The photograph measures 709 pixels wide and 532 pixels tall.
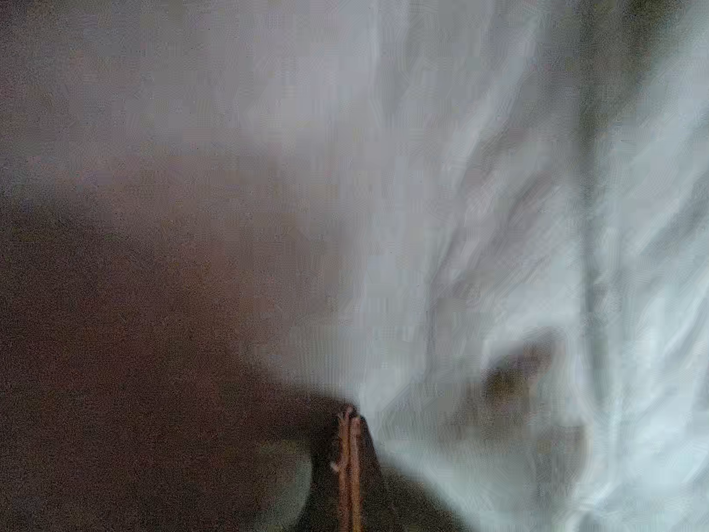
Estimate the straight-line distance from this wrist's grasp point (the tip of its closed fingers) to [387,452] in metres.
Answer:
0.022

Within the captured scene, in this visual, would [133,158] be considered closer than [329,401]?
Yes

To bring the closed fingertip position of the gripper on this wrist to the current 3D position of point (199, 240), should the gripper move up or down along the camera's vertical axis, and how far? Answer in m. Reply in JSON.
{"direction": "up", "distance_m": 0.057}

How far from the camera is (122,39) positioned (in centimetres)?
6.5

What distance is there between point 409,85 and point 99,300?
95 millimetres

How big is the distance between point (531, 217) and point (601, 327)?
0.044 m

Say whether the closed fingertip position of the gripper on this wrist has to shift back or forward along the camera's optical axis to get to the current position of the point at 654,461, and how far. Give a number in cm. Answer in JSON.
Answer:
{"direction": "forward", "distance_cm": 2.7}

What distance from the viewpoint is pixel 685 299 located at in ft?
0.329

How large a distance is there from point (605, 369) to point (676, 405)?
43 millimetres

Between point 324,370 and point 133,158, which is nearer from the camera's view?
point 133,158

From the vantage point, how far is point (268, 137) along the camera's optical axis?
0.076 meters

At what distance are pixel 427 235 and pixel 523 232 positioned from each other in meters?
0.028

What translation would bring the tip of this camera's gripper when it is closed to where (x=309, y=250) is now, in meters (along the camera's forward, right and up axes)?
(-0.009, -0.010, 0.054)

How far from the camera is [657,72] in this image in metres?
0.078

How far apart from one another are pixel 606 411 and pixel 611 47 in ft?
0.348

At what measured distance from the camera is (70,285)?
74 millimetres

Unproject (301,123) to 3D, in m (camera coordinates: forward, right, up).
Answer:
(0.076, -0.014, 0.034)

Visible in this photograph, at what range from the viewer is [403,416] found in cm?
10.5

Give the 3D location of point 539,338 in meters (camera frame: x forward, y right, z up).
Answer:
(0.096, 0.059, -0.022)

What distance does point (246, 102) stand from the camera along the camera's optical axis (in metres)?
0.073

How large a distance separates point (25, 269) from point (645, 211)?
6.56 inches

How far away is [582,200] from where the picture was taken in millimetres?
85

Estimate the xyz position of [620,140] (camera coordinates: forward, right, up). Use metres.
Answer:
(0.082, 0.072, 0.032)

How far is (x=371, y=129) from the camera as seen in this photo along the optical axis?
0.078 meters
